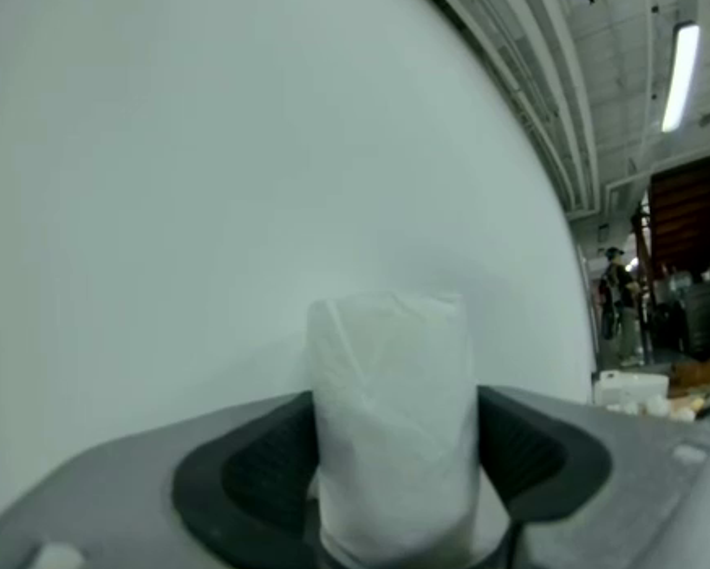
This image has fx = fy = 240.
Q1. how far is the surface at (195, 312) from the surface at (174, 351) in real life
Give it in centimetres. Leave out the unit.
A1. 1.9

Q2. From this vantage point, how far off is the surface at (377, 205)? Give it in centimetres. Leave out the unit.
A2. 18.9

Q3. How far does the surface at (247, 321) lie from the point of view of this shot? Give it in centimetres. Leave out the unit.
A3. 11.3

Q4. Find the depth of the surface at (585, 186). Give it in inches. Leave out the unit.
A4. 78.9

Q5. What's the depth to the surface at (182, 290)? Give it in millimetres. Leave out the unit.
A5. 97

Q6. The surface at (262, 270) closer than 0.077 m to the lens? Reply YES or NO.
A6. NO.

